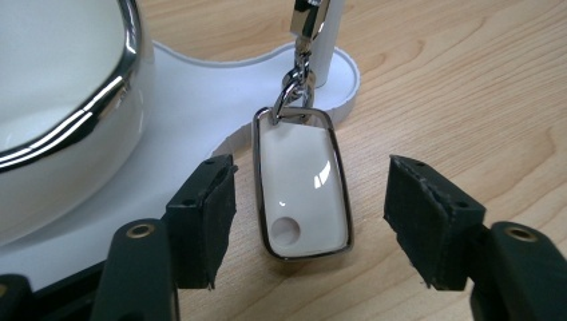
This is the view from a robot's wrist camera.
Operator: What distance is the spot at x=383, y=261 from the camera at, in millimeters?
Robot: Somewhere near 131 mm.
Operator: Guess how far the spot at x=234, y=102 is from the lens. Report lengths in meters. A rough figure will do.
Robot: It's roughly 0.16 m from the lens.
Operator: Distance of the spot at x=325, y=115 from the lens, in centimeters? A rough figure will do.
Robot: 13 cm.
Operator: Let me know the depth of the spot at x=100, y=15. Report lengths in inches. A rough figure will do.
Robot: Roughly 5 in.
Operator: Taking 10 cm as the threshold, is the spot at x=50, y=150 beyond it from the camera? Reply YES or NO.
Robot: NO
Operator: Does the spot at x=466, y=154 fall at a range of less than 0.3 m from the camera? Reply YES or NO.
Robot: YES
